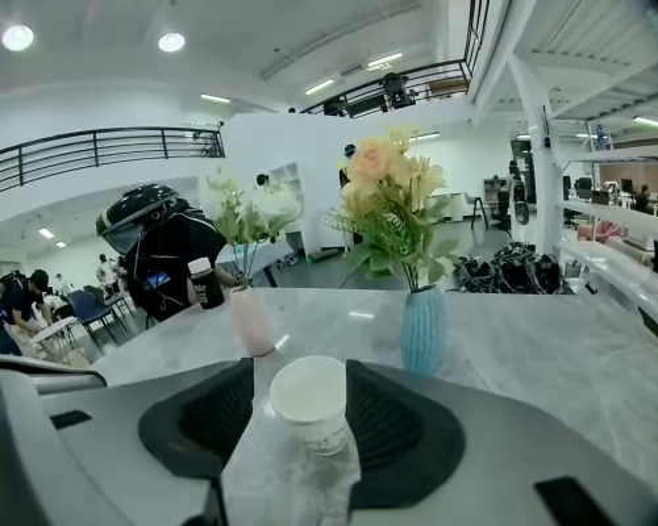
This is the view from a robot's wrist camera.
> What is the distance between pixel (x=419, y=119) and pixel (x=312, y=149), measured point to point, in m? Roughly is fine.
about 2.5 m
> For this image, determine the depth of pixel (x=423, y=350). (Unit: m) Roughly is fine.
about 0.2 m
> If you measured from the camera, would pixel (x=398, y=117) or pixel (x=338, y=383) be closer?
pixel (x=338, y=383)
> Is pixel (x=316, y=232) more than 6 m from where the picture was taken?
no
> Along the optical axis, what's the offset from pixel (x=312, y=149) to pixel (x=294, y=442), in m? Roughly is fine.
about -3.2 m
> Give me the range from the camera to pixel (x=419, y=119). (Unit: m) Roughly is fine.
about 3.6 m
